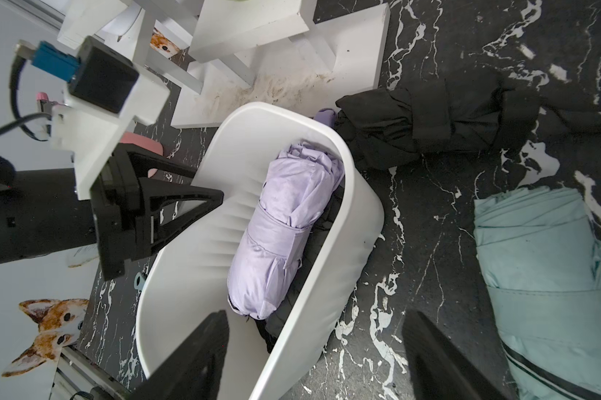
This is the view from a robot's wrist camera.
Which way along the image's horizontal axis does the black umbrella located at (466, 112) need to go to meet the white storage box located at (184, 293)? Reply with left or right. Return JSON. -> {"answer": "left"}
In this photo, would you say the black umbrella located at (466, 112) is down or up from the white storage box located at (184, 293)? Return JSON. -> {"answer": "up"}
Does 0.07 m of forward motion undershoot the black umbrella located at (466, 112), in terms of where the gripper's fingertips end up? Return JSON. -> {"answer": true}
